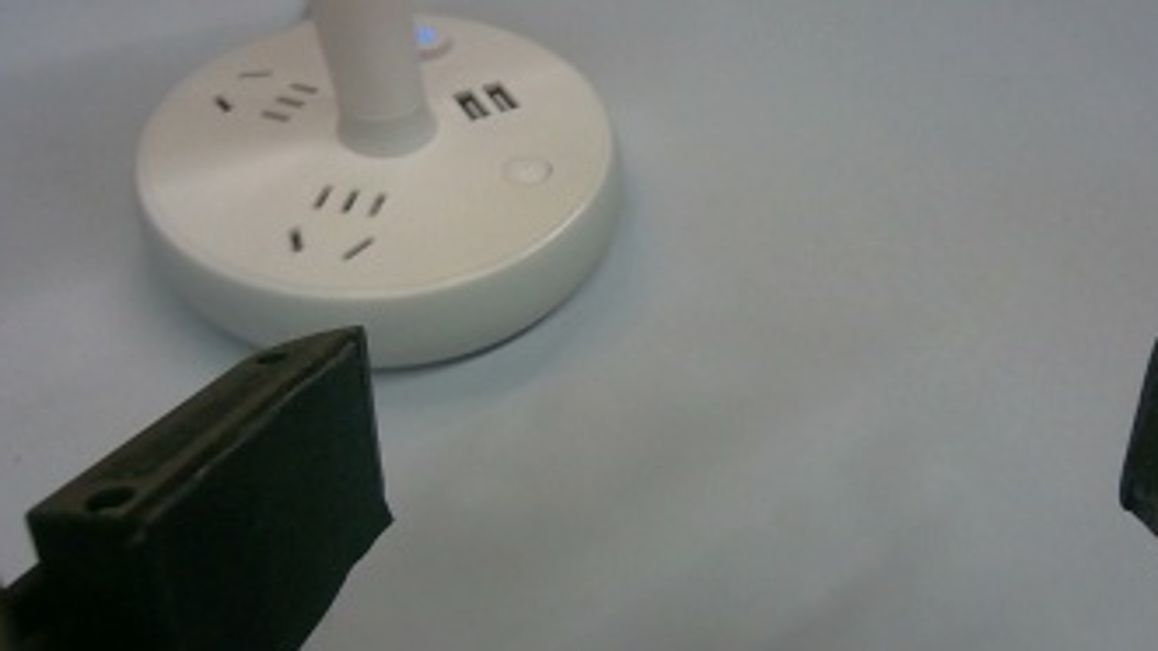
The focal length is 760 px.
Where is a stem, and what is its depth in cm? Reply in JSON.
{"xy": [358, 15], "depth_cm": 16.1}
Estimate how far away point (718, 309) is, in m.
0.209
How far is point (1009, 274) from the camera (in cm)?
23.2
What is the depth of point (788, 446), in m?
0.185
